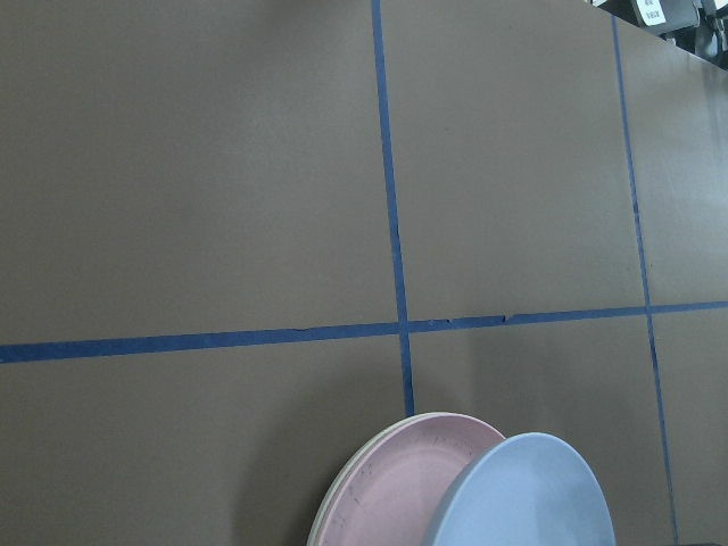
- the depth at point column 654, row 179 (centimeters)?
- about 72.2 centimeters
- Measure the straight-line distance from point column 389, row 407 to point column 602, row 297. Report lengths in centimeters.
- about 32.8 centimeters
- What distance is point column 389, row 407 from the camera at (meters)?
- about 0.431 meters
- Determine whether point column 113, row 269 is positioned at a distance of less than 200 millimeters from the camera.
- nope
